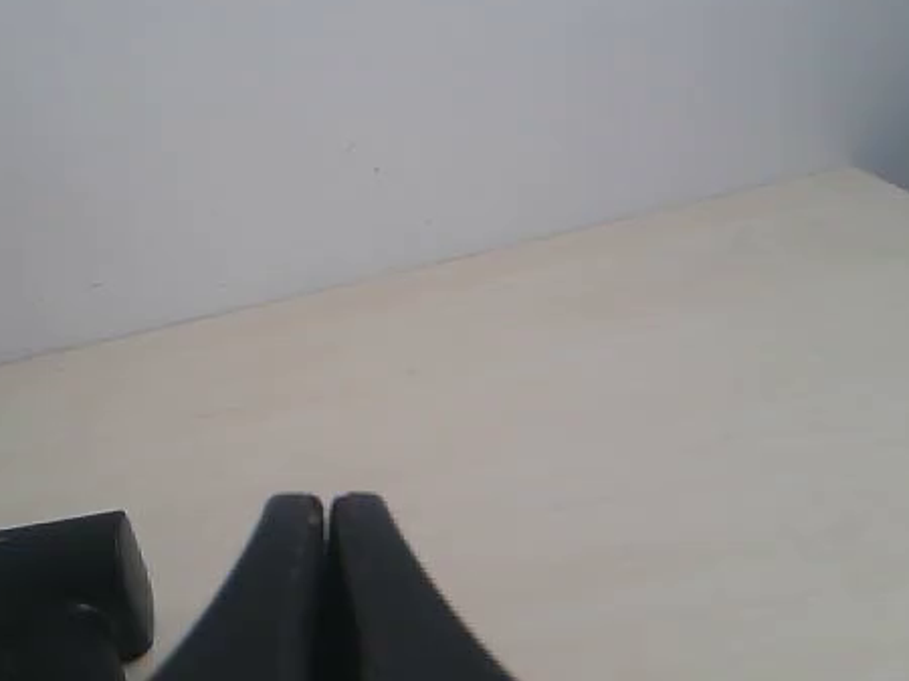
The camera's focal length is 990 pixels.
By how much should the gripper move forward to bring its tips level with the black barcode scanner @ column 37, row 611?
22.2 centimeters
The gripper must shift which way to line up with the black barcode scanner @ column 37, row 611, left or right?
Left
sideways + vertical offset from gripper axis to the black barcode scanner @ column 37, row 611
10.9 centimeters left and 18.0 centimeters down
